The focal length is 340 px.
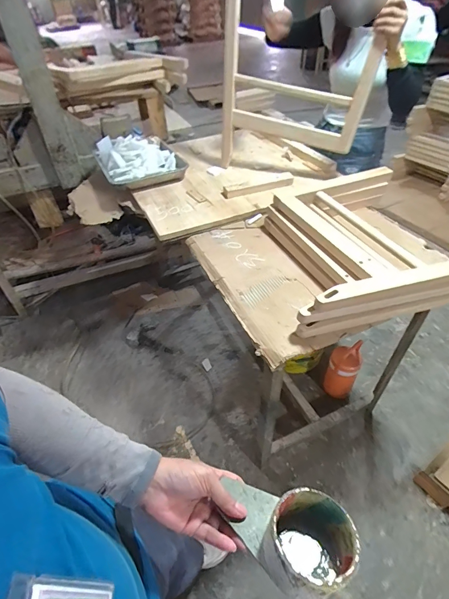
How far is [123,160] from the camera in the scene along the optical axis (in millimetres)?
1329

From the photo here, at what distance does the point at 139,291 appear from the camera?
2030 millimetres

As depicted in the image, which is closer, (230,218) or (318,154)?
(230,218)

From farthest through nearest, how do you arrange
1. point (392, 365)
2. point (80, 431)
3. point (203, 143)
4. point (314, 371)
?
point (314, 371)
point (203, 143)
point (392, 365)
point (80, 431)

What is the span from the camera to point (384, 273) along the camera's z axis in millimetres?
746

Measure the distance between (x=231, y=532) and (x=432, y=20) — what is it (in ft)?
4.662

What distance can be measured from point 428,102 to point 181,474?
2.844 meters

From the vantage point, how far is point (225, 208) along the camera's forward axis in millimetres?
1116

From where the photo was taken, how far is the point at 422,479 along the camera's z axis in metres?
1.196

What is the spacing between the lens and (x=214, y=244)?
1.026m

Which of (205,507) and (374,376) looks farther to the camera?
(374,376)

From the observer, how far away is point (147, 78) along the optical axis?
4.730ft

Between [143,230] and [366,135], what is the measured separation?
4.279 feet

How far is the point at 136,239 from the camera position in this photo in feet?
6.597

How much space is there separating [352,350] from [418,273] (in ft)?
2.102

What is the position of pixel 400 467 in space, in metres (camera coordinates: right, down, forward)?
(0.669, 0.639, 1.295)

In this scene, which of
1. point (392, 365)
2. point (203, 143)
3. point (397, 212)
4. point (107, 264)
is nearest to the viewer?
point (392, 365)

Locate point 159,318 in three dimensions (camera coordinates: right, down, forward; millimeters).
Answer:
(-363, 107, 1892)

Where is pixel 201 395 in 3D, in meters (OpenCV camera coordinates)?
(-0.108, 0.441, 1.556)

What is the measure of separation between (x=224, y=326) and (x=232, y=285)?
973 mm

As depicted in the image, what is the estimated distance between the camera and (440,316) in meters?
1.797

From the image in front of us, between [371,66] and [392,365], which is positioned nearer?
[371,66]

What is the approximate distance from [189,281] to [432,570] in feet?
5.536
